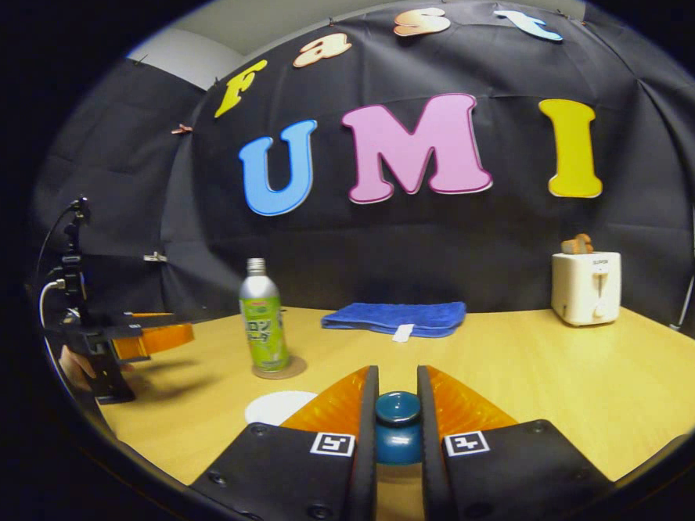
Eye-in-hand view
**Question:** How much distance separates the camera from the dark blue teacup lid located at (x=397, y=417) (m)? Reply in plain English.
**Answer:** Judging by eye, the dark blue teacup lid located at (x=397, y=417) is 0.087 m from the camera.

**Question:** Check whether the distance from the camera to the surface at (x=384, y=350) is below 0.9 m.
**Answer:** Yes.

**Question:** Using depth, how far is the white toaster located at (x=586, y=287) from the folded blue towel located at (x=395, y=318) (m)? Reply in plain English.
**Answer:** The distance separating the white toaster located at (x=586, y=287) and the folded blue towel located at (x=395, y=318) is roughly 0.466 m.

**Question:** Is the bottle located at (x=264, y=324) farther from the camera than the surface at (x=415, y=133), or is it the other way around? Reply in plain English.
**Answer:** For the bottle located at (x=264, y=324) versus the surface at (x=415, y=133), the deeper object is the surface at (x=415, y=133).

**Question:** Find the depth of the white toaster located at (x=586, y=287). (in m) Reply in plain English.
**Answer:** The white toaster located at (x=586, y=287) sits 0.320 m from the camera.

**Question:** How far does the folded blue towel located at (x=395, y=318) lie from the point of view of this shot (m)? Reply in plain English.
**Answer:** In this image, the depth of the folded blue towel located at (x=395, y=318) is roughly 0.624 m.

